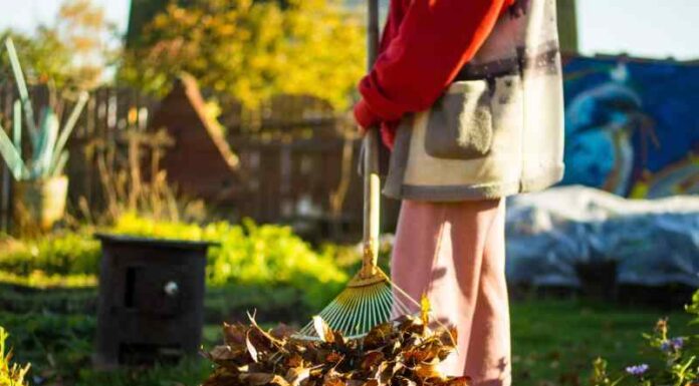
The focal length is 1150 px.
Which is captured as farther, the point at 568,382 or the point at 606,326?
the point at 606,326

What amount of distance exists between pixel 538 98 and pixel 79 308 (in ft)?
15.5

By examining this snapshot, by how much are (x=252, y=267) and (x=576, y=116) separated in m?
7.34

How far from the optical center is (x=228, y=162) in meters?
12.4

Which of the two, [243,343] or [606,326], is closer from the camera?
[243,343]

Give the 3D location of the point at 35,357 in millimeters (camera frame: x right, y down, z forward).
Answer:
(-1514, 794, 5543)

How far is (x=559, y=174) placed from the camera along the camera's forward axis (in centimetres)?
341

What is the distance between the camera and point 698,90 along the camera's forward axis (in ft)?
50.2

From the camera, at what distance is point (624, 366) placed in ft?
20.1

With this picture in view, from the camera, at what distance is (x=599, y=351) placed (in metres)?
6.87

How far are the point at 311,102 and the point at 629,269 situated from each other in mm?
8520

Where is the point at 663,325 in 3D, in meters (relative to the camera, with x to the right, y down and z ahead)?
(1.02, 0.43, 3.74)

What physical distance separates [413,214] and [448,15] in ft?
1.95

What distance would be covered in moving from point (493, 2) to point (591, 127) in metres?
12.6

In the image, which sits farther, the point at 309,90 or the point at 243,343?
the point at 309,90

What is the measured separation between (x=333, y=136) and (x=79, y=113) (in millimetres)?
3411

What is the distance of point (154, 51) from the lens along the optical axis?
19.0 metres

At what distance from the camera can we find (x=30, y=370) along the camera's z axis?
5137 millimetres

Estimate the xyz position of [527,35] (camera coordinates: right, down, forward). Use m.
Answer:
(0.50, -0.45, 3.25)

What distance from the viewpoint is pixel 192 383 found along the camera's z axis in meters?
4.64

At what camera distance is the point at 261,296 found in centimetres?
837

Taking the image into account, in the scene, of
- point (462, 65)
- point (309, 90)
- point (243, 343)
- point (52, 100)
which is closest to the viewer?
point (243, 343)

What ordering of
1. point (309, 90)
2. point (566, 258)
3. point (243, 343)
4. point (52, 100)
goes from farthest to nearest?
1. point (309, 90)
2. point (52, 100)
3. point (566, 258)
4. point (243, 343)
